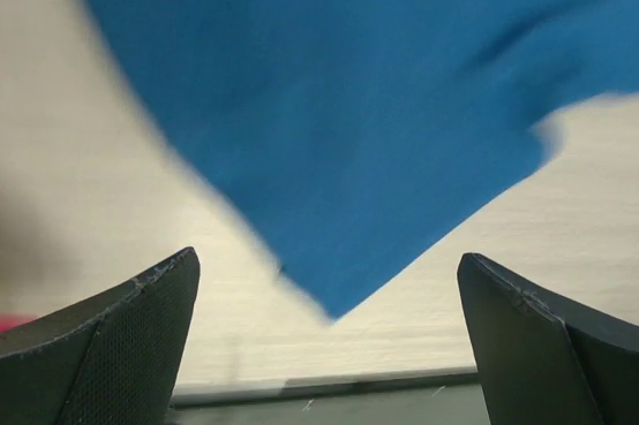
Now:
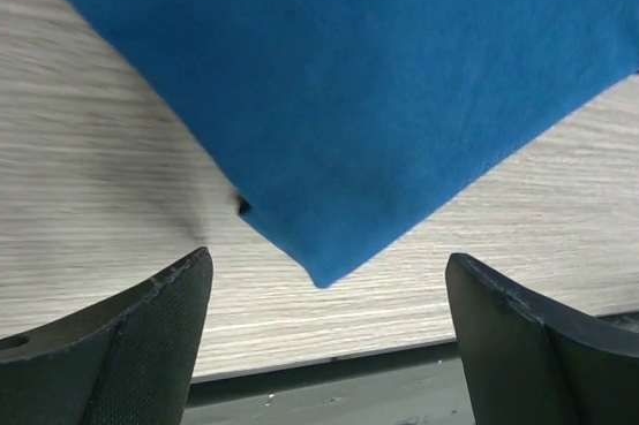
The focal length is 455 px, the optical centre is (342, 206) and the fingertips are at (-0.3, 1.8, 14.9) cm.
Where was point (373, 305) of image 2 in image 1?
[390, 335]
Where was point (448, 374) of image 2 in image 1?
[462, 400]
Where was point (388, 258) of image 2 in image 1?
[398, 297]
